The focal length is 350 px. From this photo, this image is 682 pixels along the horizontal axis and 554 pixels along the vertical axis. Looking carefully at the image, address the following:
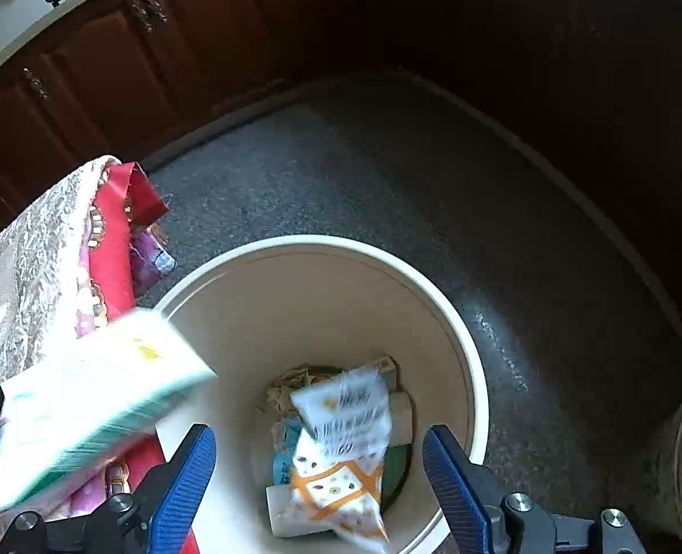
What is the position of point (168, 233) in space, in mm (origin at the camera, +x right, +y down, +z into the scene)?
(-530, -152, 1006)

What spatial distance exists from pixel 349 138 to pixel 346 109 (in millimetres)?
210

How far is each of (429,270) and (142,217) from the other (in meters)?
0.619

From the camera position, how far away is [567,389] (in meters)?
0.605

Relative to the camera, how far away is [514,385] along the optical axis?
633 mm

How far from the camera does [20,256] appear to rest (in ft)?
0.718

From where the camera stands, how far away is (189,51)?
965mm

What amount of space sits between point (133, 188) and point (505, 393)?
0.715 metres

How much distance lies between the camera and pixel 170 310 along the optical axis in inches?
10.52

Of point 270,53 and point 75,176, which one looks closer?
point 75,176

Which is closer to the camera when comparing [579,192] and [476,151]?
[579,192]

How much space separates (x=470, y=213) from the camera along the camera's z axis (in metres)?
0.890

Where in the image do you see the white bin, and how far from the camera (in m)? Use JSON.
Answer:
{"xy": [475, 392], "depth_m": 0.206}

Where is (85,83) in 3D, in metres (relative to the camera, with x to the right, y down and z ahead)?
(-0.810, -0.703, 0.823)

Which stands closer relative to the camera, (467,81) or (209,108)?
(467,81)

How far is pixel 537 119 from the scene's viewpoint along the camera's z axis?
0.864 metres

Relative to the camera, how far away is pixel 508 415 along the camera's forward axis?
1.974 ft

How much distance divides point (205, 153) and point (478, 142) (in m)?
0.970
